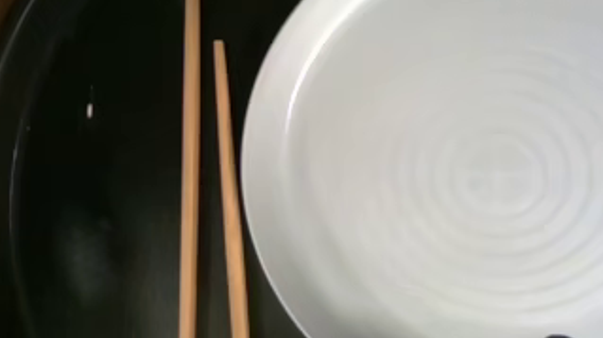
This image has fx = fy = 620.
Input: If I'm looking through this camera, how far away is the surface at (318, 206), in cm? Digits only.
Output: 25
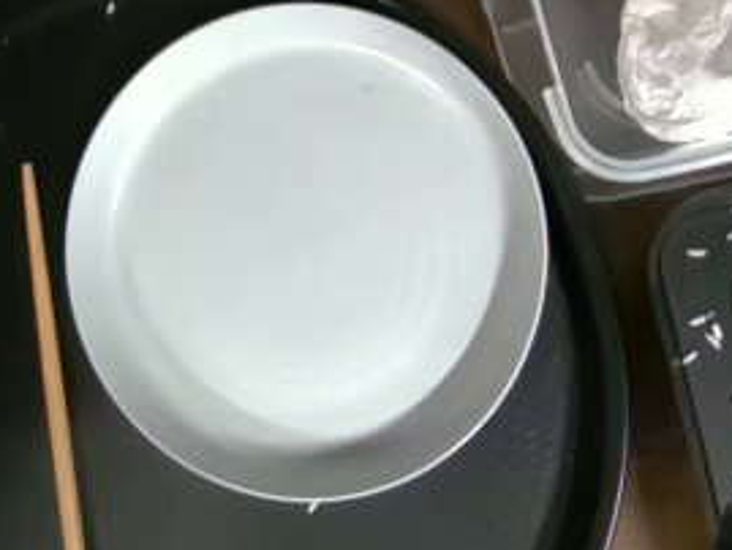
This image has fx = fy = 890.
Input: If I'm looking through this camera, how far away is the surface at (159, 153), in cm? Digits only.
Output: 36
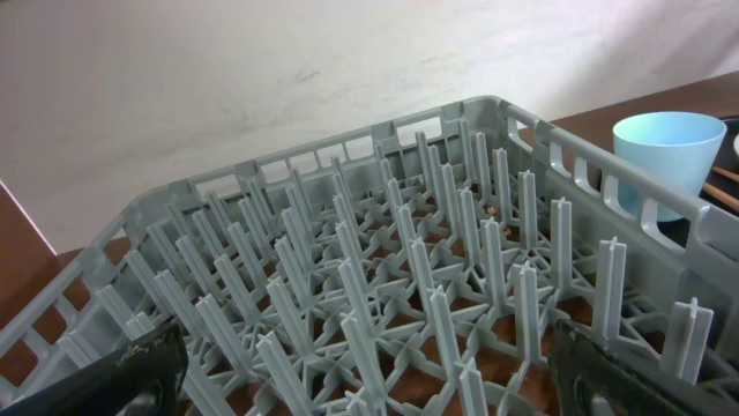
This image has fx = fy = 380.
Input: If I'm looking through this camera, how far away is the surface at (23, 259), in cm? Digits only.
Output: 60
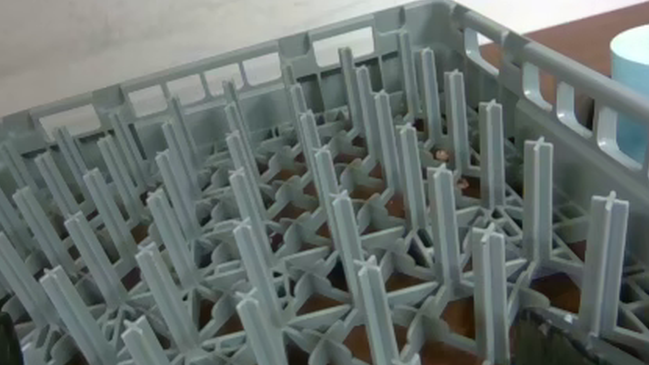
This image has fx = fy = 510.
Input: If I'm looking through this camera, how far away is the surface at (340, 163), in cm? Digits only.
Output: 45
